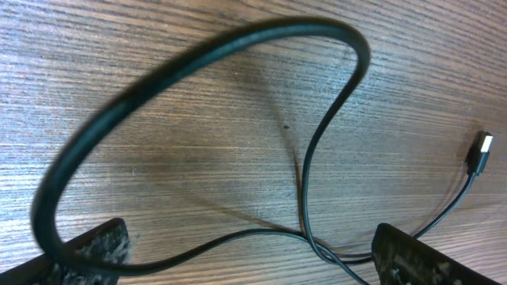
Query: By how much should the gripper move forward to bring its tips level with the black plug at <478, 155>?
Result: Estimated 0.10 m.
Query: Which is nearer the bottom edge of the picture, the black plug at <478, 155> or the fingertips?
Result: The fingertips are nearer the bottom of the picture than the black plug at <478, 155>.
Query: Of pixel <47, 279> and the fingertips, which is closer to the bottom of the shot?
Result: Pixel <47, 279> is nearer the bottom of the shot than the fingertips.
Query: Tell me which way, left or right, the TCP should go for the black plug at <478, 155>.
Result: From what I can see, right.
